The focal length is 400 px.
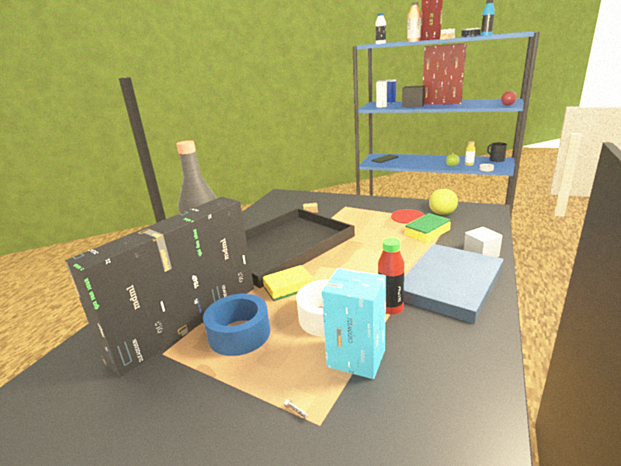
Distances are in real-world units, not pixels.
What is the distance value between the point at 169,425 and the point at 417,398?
13.25 inches

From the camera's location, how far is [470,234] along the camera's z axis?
0.859 m

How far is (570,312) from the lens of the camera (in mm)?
1100

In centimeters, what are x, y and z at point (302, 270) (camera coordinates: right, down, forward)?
(-1.7, 7.7, 81.8)

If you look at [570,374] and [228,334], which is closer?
[228,334]

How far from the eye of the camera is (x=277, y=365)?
0.619m

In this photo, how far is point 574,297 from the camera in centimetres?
107.7

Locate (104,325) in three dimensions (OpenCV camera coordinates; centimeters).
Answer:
(-30.1, 13.4, 58.1)

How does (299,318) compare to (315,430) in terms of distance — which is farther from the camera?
(299,318)

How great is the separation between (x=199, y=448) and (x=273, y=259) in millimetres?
477

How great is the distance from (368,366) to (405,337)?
113mm

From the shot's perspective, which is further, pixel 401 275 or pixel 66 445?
pixel 401 275

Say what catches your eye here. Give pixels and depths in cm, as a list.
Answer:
- box [354, 321]: 54.7 cm
- block [483, 241]: 82.7 cm
- bottle [393, 275]: 67.6 cm

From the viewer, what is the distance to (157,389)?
0.593 meters

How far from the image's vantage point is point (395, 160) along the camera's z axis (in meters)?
2.299

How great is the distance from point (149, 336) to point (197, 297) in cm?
10.1

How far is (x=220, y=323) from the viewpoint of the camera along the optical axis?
27.68 inches

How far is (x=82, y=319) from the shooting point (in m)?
2.191
